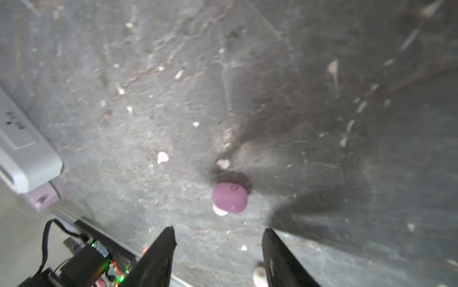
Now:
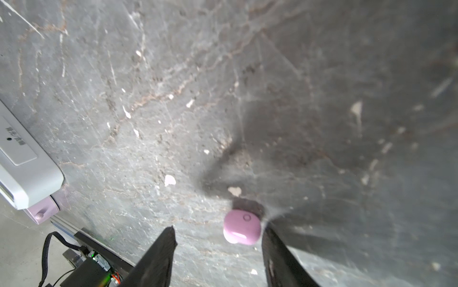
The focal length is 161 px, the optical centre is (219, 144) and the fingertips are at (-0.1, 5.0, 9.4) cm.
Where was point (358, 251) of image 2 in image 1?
[340, 217]
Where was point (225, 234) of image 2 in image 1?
[215, 208]
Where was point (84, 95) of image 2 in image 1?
[79, 73]
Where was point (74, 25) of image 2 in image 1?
[68, 0]
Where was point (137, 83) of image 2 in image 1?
[129, 57]
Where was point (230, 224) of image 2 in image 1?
[219, 197]
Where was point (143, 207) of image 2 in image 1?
[138, 188]
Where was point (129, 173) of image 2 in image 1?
[124, 152]
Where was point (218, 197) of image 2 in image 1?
[208, 172]
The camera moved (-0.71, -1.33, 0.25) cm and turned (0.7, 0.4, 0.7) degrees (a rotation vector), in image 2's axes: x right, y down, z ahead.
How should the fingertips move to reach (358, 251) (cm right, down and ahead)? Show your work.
Same point in image 1: (340, 217)
Lens distortion: small
Without the rotation = (340, 217) rotated by (-0.7, -0.4, -0.7) degrees = (340, 218)
Shift in y = 218 − 251 = -33 px
Pixels from centre = 218 − 144 = 74 px
Depth = (focal length × move down − pixels from centre × move ahead) / shift = (161 × (-1.33) − 74 × 0.25) / (-33) = (-214.13 − 18.5) / (-33) = -232.63 / (-33) = 7.0 cm
Right of the camera ≈ 6.1 cm
Down from the camera ≈ 4.4 cm
Offset = (right, down, depth) − fingertips = (6.1, 4.4, 7.0) − (-0.1, 5.0, 9.4) = (6.2, -0.6, -2.4) cm
Would closing now pinch that exact spot? no
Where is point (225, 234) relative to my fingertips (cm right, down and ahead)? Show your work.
Same point in image 1: (215, 208)
Lens distortion: small, but non-square pixels can throw off triangulation
Depth by eye ≈ 9.2 cm
Right of the camera ≈ 0.4 cm
Down from the camera ≈ 4.8 cm
Offset = (right, down, depth) − fingertips = (0.4, 4.8, 9.2) − (-0.1, 5.0, 9.4) = (0.5, -0.2, -0.2) cm
Would closing now pinch that exact spot? yes
